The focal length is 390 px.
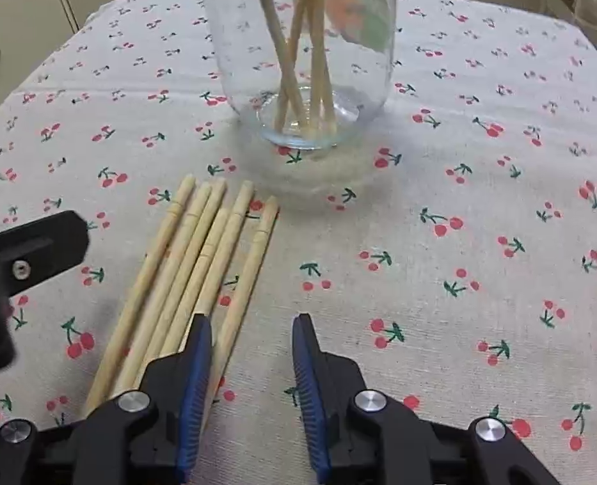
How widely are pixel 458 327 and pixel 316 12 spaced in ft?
0.421

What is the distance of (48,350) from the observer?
0.416 ft

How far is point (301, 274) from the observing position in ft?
0.481

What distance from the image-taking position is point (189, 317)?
0.446ft

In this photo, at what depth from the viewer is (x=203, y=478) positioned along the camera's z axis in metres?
0.103

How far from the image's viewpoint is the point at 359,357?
0.127m

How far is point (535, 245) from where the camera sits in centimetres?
14.9

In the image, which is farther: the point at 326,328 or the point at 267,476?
the point at 326,328

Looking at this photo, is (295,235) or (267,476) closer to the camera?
(267,476)

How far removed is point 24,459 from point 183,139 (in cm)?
17.5

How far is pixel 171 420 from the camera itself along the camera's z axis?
7.3 cm

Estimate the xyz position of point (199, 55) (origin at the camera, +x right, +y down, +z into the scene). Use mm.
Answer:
(-68, -134, 252)

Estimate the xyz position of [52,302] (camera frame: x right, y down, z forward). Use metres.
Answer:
(-0.102, 0.026, 0.140)

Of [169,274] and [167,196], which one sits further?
[167,196]

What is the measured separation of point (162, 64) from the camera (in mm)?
248

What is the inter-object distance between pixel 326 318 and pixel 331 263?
0.023 metres

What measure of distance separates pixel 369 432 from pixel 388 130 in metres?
0.156

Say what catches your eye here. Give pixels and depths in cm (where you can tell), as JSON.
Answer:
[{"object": "clear glass jar", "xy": [302, 22]}, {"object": "cherry-print tablecloth", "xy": [507, 252], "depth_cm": 14.8}]
